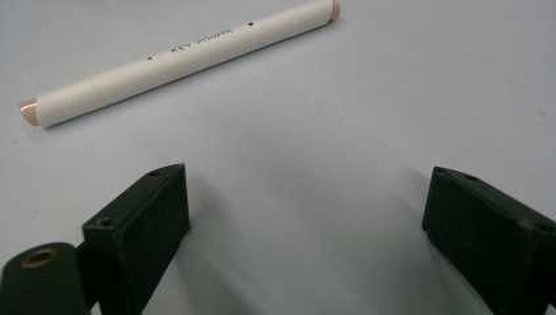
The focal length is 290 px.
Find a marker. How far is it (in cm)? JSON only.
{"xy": [68, 101], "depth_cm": 11.4}
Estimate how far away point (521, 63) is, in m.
0.139
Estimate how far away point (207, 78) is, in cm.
13.2
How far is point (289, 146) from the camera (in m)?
0.116
